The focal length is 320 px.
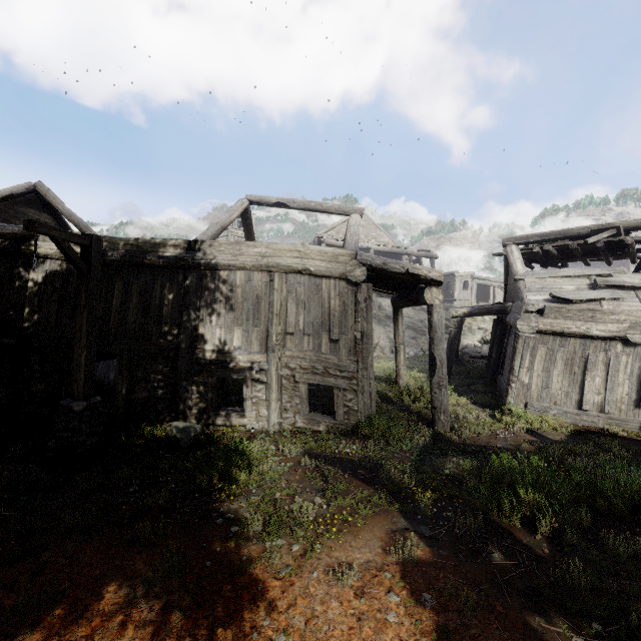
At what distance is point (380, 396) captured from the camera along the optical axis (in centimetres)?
1160

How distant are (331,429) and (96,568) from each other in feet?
18.1

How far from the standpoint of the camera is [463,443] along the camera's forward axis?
7.68 metres

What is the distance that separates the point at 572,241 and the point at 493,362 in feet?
18.1

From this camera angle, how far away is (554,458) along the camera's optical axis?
269 inches

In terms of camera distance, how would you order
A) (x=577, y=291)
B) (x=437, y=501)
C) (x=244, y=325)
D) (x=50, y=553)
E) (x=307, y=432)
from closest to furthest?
(x=50, y=553), (x=437, y=501), (x=307, y=432), (x=244, y=325), (x=577, y=291)

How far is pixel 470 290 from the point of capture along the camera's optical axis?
3378 cm

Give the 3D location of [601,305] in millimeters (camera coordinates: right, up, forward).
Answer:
(7944, 411, 9062)

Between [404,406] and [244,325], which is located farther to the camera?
[404,406]

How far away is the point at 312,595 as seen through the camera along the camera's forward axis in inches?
138

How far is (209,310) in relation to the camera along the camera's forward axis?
8797 millimetres

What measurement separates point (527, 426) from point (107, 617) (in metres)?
9.55

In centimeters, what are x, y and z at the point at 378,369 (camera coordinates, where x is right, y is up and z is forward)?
(330, -278, 1834)

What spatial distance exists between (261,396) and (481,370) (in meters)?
13.5

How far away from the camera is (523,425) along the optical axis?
28.5 feet

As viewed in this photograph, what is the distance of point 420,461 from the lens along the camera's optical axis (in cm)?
670

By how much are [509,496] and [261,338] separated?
6345 millimetres

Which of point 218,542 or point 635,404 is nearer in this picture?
point 218,542

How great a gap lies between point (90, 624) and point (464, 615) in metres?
3.75

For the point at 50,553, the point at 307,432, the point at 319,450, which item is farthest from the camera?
the point at 307,432

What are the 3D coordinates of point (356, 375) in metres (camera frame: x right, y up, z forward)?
(0.96, -1.47, 8.64)

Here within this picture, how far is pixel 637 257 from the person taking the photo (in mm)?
13312

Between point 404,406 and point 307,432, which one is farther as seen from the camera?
point 404,406
